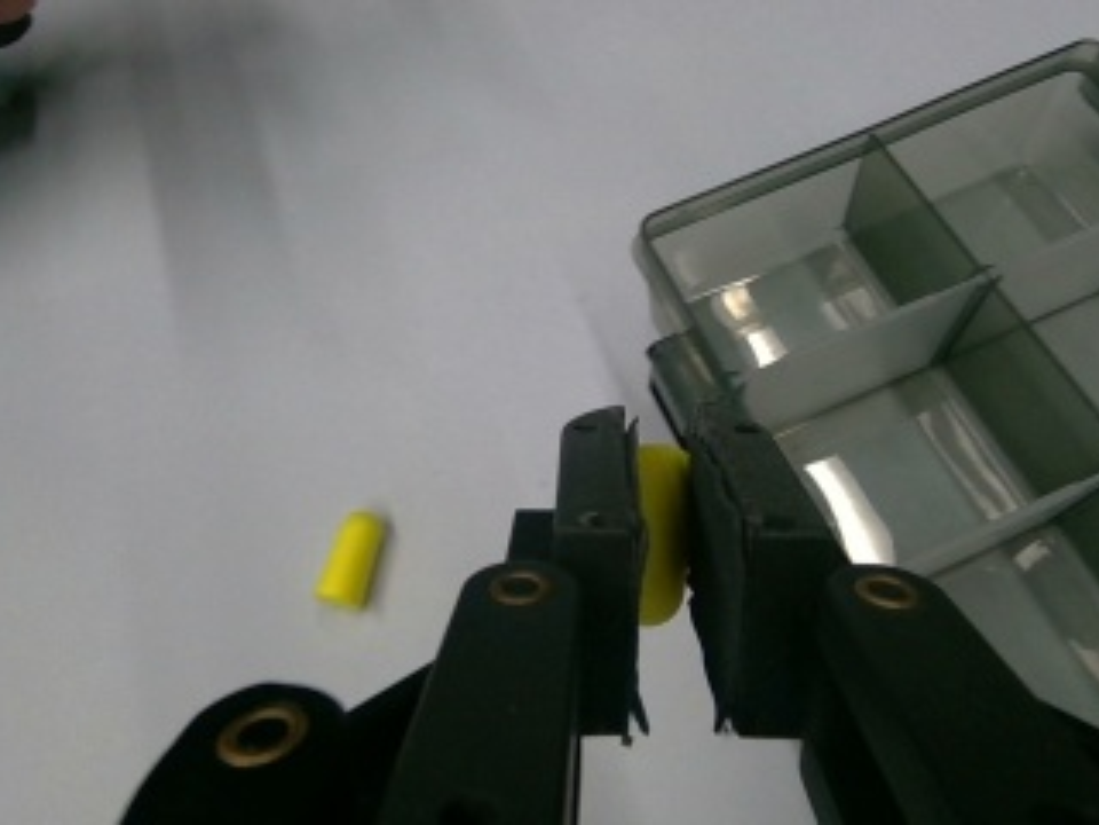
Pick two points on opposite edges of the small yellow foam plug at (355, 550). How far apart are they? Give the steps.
True span ≈ 2.3 cm
Edge pixels: (338, 602), (368, 514)
Span in pixels = √((368 − 338)² + (602 − 514)²) = 93 px
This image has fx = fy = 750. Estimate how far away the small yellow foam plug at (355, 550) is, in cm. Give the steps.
Distance = focal length × true span / span in pixels = 750 × 2.3 / 93 = 18.5 cm
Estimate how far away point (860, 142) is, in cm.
18.8
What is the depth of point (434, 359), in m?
0.223
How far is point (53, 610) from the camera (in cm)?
20.5
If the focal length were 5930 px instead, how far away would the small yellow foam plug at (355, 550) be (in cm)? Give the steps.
Distance = focal length × true span / span in pixels = 5930 × 2.3 / 93 = 146.7 cm
